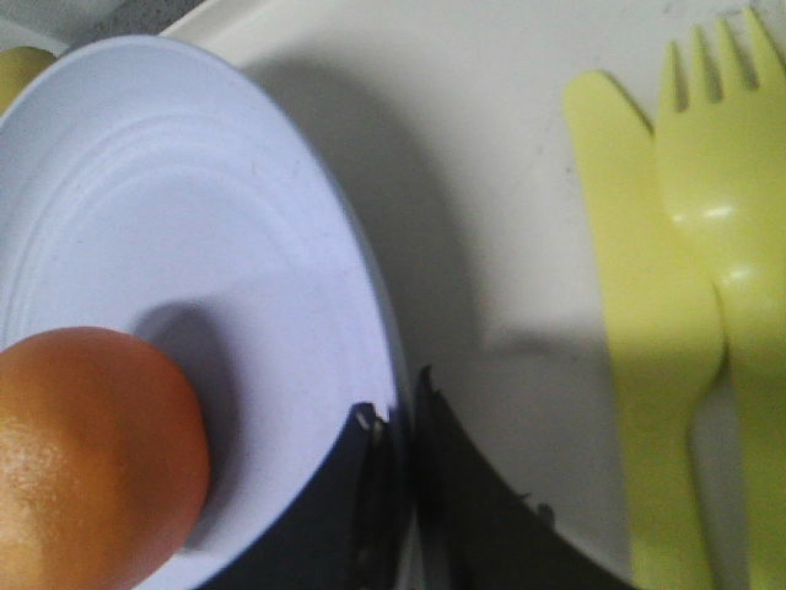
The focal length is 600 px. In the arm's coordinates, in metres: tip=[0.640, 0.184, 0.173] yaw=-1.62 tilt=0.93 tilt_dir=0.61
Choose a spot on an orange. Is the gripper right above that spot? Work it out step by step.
Orange: at (105, 443)
Where the gripper would land: (498, 451)
Error right in the image ≈ -0.068 m
Error up in the image ≈ 0.004 m
Image right, in the arm's axes = (cos(yaw), sin(yaw)) = (cos(-1.62), sin(-1.62)) = (-0.049, -0.999)
Image up, in the arm's axes = (-sin(yaw), cos(yaw)) = (0.999, -0.049)
Move = error right × image right + error up × image up = -0.068 × (-0.049, -0.999) + 0.004 × (0.999, -0.049) = (0.007, 0.068) m
Target = tip + move = (0.640, 0.184) + (0.007, 0.068) = (0.647, 0.252) m
Length of the move = √(0.007² + 0.068²) = 0.068 m
Lined up (within 0.02 m)? 0.068 ≥ 0.02, so no
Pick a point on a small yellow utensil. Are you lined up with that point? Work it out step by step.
Small yellow utensil: at (661, 314)
Where the gripper would land: (498, 451)
Error right in the image ≈ 0.042 m
Error up in the image ≈ 0.024 m
Image right, in the arm's axes = (cos(yaw), sin(yaw)) = (cos(-1.62), sin(-1.62)) = (-0.049, -0.999)
Image up, in the arm's axes = (-sin(yaw), cos(yaw)) = (0.999, -0.049)
Move = error right × image right + error up × image up = 0.042 × (-0.049, -0.999) + 0.024 × (0.999, -0.049) = (0.022, -0.043) m
Target = tip + move = (0.640, 0.184) + (0.022, -0.043) = (0.662, 0.141) m
Length of the move = √(0.022² + (-0.043)²) = 0.048 m
Lined up (within 0.02 m)? 0.048 ≥ 0.02, so no
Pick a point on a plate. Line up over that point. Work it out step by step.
Plate: at (173, 215)
Where the gripper would land: (498, 451)
Error right in the image ≈ -0.085 m
Error up in the image ≈ 0.073 m
Image right, in the arm's axes = (cos(yaw), sin(yaw)) = (cos(-1.62), sin(-1.62)) = (-0.049, -0.999)
Image up, in the arm's axes = (-sin(yaw), cos(yaw)) = (0.999, -0.049)
Move = error right × image right + error up × image up = -0.085 × (-0.049, -0.999) + 0.073 × (0.999, -0.049) = (0.077, 0.081) m
Target = tip + move = (0.640, 0.184) + (0.077, 0.081) = (0.717, 0.265) m
Length of the move = √(0.077² + 0.081²) = 0.112 m
Already lined up (within 0.02 m)? 0.112 ≥ 0.02, so no
